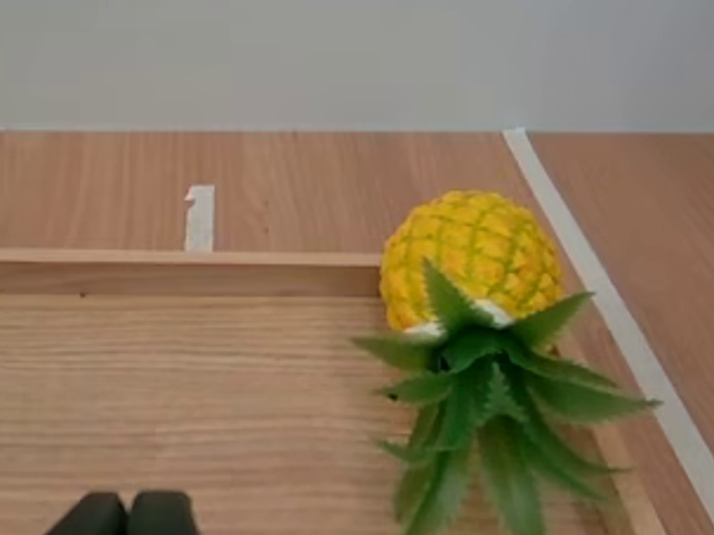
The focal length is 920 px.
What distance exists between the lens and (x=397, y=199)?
1.434 ft

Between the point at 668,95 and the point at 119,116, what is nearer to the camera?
the point at 119,116

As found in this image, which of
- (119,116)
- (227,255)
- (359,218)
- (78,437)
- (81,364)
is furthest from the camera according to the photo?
(119,116)

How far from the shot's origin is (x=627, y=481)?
271mm

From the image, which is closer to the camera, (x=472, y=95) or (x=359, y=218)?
(x=359, y=218)

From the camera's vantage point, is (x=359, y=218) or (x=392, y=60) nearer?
(x=359, y=218)

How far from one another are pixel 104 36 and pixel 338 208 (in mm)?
147

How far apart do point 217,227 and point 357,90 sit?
0.394ft

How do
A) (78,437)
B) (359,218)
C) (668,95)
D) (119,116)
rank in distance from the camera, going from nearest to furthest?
(78,437) < (359,218) < (119,116) < (668,95)

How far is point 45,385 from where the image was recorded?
0.298 metres

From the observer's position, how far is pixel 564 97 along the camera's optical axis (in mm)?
496

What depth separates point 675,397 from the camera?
33.6cm

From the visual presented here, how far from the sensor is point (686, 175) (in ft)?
1.565

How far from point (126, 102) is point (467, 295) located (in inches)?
10.23

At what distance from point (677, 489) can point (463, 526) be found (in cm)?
7.7

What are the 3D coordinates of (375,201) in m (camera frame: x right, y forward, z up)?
(0.007, 0.434, 0.031)

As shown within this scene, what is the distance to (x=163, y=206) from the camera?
416 millimetres

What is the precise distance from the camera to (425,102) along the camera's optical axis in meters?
0.488

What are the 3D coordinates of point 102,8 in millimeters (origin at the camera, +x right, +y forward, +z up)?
(-125, 436, 127)

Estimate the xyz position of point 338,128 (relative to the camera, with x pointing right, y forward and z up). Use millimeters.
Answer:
(-11, 489, 74)

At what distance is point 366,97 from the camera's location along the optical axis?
482mm

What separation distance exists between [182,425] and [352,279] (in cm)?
9.3

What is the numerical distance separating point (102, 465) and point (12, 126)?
0.258 m
